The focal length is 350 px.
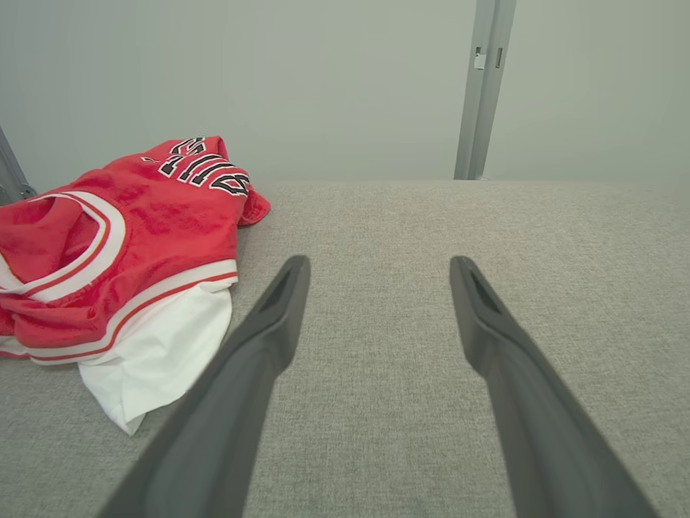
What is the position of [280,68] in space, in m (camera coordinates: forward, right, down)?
(0.655, -0.120, -0.358)

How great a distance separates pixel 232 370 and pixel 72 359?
0.699 ft

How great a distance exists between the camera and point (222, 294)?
0.837 feet

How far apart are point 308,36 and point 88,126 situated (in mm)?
493

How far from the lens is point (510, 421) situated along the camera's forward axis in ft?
0.215

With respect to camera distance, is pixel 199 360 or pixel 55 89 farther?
pixel 55 89

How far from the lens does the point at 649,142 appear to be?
70.7cm

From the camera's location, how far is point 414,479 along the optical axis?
0.171 metres

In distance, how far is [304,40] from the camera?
626mm

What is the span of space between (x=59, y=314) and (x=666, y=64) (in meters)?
0.990

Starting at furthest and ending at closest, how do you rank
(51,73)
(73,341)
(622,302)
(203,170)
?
1. (51,73)
2. (203,170)
3. (622,302)
4. (73,341)

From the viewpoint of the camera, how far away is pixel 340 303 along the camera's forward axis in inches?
10.26

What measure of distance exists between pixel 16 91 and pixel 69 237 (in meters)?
0.697

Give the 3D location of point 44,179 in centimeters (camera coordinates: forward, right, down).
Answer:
(80.5, -67.5, -17.9)

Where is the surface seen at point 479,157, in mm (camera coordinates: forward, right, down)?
(750, 297, -225)

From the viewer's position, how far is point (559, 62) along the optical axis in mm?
634

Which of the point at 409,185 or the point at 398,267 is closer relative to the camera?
the point at 398,267

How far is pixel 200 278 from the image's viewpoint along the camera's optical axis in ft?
0.834

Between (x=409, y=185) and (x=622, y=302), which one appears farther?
(x=409, y=185)

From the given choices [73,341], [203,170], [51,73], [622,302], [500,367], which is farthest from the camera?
[51,73]

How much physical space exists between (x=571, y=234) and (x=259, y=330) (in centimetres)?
33.6

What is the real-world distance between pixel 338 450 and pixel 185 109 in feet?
2.387

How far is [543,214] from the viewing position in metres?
0.354
